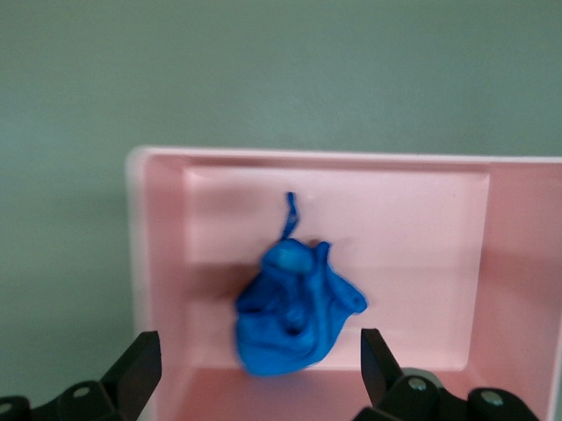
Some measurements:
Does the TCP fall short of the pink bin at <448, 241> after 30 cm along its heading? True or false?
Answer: False.
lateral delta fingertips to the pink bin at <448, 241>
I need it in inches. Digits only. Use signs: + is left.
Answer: -7.0
